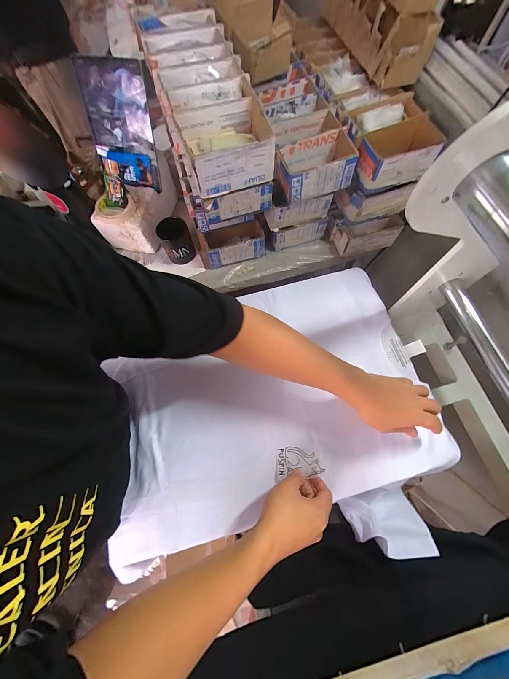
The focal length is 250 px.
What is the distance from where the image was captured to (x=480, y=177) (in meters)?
0.226

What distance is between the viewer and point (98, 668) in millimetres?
231

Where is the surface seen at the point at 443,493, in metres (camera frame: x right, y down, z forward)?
(0.679, 0.553, 0.892)

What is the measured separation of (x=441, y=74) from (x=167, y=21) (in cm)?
65.3

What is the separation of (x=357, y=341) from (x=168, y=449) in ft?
1.313

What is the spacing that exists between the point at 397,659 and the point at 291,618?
164mm

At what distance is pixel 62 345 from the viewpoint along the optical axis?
0.677ft

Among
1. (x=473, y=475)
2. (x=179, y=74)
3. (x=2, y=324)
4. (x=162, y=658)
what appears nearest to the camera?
(x=2, y=324)

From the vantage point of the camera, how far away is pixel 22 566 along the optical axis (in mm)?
202

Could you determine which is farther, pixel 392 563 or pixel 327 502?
pixel 392 563

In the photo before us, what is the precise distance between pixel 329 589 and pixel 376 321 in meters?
0.473

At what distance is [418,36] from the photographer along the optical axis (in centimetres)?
53.0

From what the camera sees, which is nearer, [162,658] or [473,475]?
[162,658]

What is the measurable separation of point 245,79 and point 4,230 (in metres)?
0.564

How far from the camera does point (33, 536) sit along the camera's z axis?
213 mm

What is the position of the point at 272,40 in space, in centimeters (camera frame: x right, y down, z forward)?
(4.4, -72.0, 59.8)

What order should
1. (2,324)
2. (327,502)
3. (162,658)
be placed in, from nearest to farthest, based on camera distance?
(2,324), (162,658), (327,502)

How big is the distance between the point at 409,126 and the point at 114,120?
68.8 cm

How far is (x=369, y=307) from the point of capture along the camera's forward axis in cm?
51.8

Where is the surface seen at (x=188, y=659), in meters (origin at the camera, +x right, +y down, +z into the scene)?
(-0.064, 0.308, 0.239)

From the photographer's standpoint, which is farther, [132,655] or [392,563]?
[392,563]

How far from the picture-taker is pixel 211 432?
44.2cm

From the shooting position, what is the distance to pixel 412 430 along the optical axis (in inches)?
14.89
